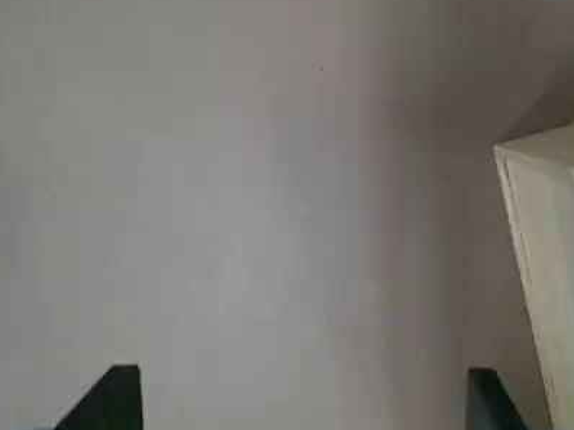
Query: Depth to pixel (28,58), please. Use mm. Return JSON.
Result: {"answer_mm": 599}
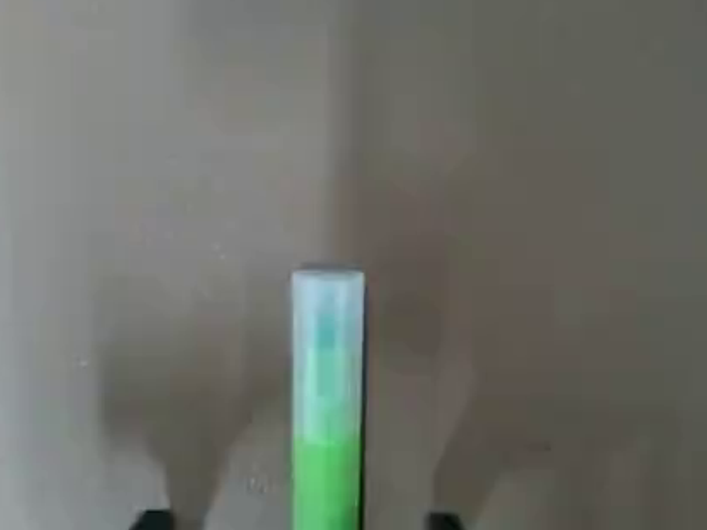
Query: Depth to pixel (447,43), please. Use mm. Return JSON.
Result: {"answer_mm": 141}
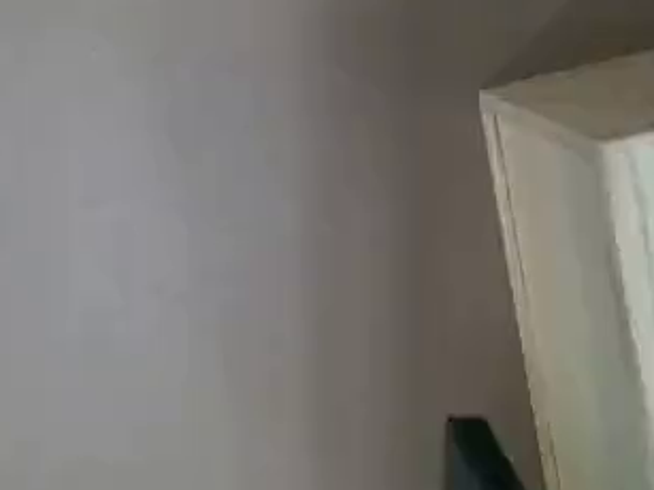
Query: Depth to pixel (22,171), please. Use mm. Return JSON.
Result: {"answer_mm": 565}
